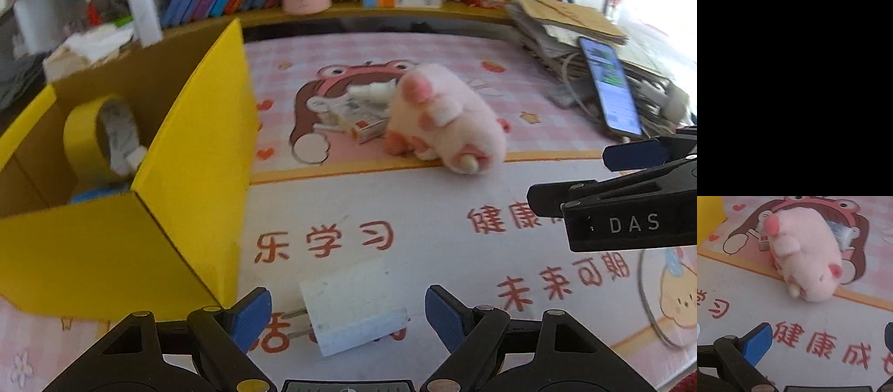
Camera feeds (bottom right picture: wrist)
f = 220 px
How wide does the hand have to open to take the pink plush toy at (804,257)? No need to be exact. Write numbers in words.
Seven centimetres.
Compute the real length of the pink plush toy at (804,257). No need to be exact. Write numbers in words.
Ten centimetres.
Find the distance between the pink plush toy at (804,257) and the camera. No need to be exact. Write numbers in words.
Twenty-two centimetres.
